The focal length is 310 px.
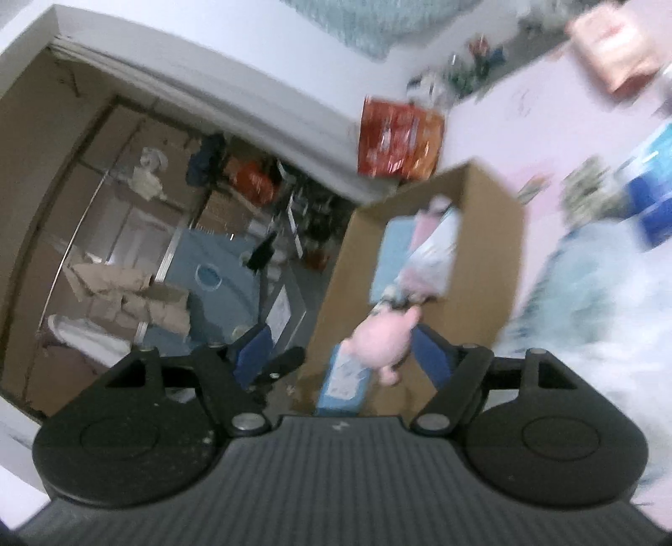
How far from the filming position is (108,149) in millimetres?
2237

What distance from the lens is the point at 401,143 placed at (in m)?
1.478

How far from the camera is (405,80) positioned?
67.72 inches

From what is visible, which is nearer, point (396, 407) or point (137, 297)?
point (396, 407)

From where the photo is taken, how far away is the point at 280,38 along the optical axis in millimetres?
1365

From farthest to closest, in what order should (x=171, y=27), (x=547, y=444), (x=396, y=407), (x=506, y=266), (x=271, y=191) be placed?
(x=271, y=191)
(x=171, y=27)
(x=396, y=407)
(x=506, y=266)
(x=547, y=444)

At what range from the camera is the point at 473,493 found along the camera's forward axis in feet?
0.123

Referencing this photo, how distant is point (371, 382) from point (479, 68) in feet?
5.357

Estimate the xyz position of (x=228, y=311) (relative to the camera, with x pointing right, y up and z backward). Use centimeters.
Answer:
(-88.7, -42.5, -239.9)

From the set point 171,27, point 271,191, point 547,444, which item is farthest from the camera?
point 271,191

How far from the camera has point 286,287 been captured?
149.4 cm

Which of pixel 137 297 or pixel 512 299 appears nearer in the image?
pixel 512 299

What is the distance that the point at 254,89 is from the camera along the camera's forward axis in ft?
4.462

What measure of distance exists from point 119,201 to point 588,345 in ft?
10.324

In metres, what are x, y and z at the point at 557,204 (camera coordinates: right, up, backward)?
(0.277, 0.069, -0.334)

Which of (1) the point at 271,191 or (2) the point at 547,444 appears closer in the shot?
(2) the point at 547,444

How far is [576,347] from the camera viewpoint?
16.0cm

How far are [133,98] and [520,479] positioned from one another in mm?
3440

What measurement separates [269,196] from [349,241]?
5.506 feet

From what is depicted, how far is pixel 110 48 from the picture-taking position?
1.114 metres

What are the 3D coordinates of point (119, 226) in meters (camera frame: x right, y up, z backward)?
(-1.977, 0.289, -2.344)

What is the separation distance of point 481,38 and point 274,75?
1.120 m

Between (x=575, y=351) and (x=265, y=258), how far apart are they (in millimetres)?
2111
